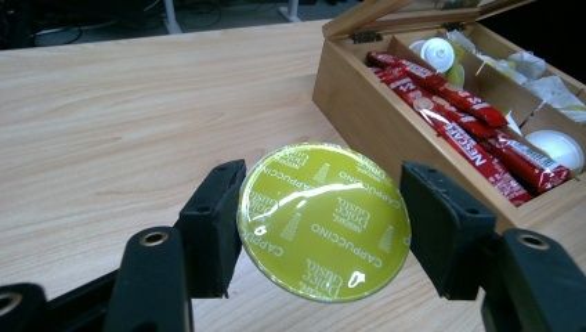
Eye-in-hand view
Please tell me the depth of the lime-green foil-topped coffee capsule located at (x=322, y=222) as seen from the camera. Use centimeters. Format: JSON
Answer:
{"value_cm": 7.6}
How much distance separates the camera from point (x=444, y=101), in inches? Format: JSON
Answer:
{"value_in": 9.9}
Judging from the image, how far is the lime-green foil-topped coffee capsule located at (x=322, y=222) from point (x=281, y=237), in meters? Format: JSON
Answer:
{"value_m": 0.011}
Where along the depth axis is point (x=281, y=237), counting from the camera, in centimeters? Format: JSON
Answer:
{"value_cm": 7.3}
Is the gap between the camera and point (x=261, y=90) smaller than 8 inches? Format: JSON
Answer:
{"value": false}
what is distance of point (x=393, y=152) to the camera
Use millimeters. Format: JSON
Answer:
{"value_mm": 251}
